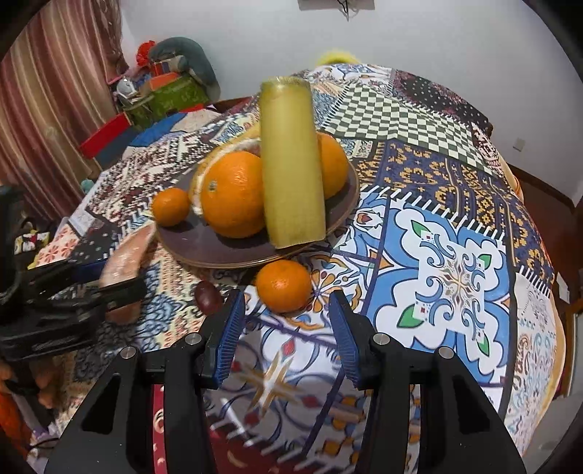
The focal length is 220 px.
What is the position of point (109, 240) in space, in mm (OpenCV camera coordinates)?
(-209, -2, 209)

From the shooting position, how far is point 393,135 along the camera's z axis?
25.0 centimetres

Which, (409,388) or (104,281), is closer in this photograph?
(409,388)

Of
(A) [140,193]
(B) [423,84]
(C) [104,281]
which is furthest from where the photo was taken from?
(B) [423,84]

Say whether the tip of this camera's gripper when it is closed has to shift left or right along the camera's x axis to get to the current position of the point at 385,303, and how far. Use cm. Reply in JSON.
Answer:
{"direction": "right", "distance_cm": 6.0}

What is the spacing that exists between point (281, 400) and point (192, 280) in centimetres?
10.9

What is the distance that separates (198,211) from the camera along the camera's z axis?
0.182 m

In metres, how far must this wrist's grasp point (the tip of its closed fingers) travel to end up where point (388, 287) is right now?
0.065

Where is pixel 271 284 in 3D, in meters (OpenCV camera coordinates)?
(-0.008, 0.024, 0.127)

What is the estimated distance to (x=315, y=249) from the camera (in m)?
0.160

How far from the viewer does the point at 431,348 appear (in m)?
0.101

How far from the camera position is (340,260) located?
0.152 m

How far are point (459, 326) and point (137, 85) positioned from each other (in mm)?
2015

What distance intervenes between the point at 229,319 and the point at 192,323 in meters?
0.066

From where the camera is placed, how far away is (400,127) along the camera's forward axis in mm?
263

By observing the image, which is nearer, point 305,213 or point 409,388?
point 409,388

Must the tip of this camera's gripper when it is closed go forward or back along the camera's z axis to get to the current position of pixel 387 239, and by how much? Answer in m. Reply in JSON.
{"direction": "forward", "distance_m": 0.023}

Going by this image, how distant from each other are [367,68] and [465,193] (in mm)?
430

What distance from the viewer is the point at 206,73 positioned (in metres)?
1.178

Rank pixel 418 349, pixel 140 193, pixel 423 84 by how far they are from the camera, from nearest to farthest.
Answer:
pixel 418 349, pixel 140 193, pixel 423 84

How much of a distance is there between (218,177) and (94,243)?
0.674 feet

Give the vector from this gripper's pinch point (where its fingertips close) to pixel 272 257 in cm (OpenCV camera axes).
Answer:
(-0.9, -2.7, 1.0)

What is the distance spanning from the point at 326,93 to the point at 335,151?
274 millimetres

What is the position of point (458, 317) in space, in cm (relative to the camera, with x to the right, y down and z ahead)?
(11.4, 5.0, 11.0)

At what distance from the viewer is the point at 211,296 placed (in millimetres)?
141

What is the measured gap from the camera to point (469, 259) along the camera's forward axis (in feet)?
0.443

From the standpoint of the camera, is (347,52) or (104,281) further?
(347,52)
